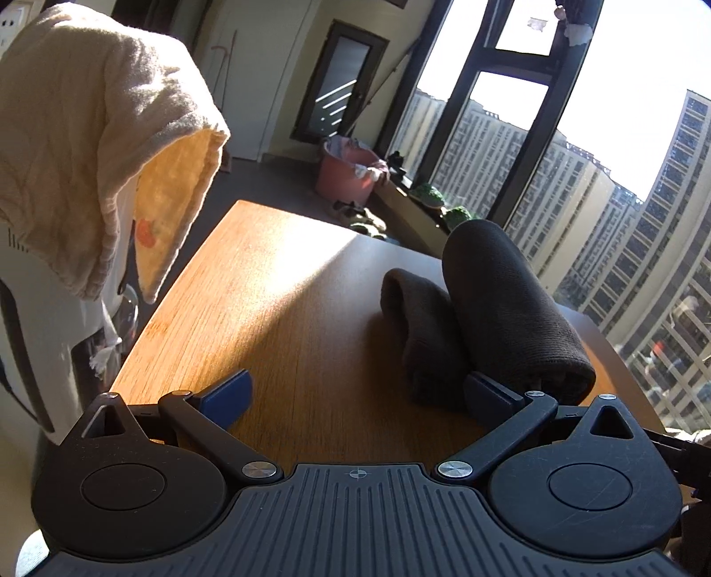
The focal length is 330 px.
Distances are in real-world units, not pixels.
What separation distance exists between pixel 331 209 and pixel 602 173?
130.3cm

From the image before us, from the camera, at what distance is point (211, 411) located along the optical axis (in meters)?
0.096

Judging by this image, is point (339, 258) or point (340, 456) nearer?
point (340, 456)

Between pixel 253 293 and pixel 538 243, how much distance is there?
4.372 feet

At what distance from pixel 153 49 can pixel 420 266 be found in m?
0.291

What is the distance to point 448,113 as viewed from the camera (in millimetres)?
1644

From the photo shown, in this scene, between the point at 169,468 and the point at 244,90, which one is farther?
the point at 244,90

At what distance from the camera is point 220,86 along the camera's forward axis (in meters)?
1.597

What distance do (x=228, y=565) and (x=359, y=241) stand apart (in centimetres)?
29.9

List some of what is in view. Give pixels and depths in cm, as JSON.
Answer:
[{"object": "dark garment", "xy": [510, 310], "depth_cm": 16.1}, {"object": "table", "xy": [276, 310], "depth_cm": 19.4}]

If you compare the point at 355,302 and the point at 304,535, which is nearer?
the point at 304,535

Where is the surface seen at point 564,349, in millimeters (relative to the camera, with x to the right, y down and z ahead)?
(105, 28, 143)

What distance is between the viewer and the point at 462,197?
1.605 meters

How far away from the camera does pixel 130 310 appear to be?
0.834ft

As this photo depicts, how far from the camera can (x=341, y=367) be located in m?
0.177

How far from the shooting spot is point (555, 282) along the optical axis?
1.157 m

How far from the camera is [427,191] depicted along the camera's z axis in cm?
172.8

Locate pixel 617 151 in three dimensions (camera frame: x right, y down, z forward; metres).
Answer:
(0.977, -0.538, 0.873)
